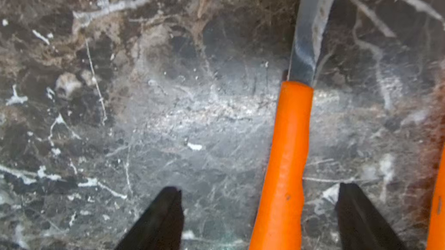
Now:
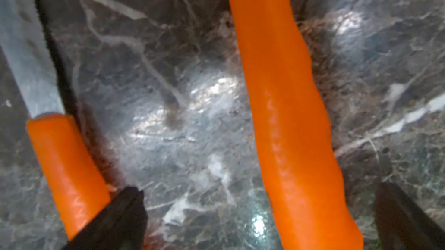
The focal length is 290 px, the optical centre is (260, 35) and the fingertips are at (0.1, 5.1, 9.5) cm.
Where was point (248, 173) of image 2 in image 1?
[408, 179]
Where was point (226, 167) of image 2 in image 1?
[393, 168]
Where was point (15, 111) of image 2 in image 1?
[265, 72]
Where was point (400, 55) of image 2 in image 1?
out of view
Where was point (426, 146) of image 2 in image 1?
out of view
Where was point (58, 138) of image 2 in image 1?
[300, 102]
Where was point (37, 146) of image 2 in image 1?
[283, 103]
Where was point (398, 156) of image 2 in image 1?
out of view
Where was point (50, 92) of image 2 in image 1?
[311, 67]
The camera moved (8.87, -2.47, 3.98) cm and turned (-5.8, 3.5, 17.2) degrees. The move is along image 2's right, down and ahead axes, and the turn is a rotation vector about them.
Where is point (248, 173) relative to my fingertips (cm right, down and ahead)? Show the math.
Same point in image 1: (408, 179)
Lens distortion: small
Without the rotation = (408, 179) rotated by (5.8, -3.5, -17.2) degrees = (411, 97)
Parallax in x = 411 - 248 = 163 px
Pixels from centre = 411 - 260 = 151 px
Depth = (focal length · move right - pixels from centre · move ahead) / parallax = (290 · 8.87 - 151 · 3.98) / 163 = (2572.3 - 600.98) / 163 = 1971.32 / 163 = 12.1 cm
Right of the camera ≈ -0.5 cm
Down from the camera ≈ 5.4 cm
Offset = (right, down, depth) - fingertips = (-0.5, 5.4, 12.1) - (0.1, 5.1, 9.5) = (-0.6, 0.3, 2.6) cm
Would closing now pinch that exact spot? no
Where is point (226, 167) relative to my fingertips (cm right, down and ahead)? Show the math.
Same point in image 1: (393, 168)
Lens distortion: small
Without the rotation = (393, 168) rotated by (5.8, -3.5, -17.2) degrees = (395, 92)
Parallax in x = 395 - 226 = 169 px
Pixels from centre = 395 - 260 = 135 px
Depth = (focal length · move right - pixels from centre · move ahead) / parallax = (290 · 8.87 - 135 · 3.98) / 169 = (2572.3 - 537.3) / 169 = 2035 / 169 = 12.0 cm
Right of the camera ≈ -1.4 cm
Down from the camera ≈ 5.1 cm
Offset = (right, down, depth) - fingertips = (-1.4, 5.1, 12.0) - (0.1, 5.1, 9.5) = (-1.5, 0.0, 2.5) cm
Would closing now pinch that exact spot? no
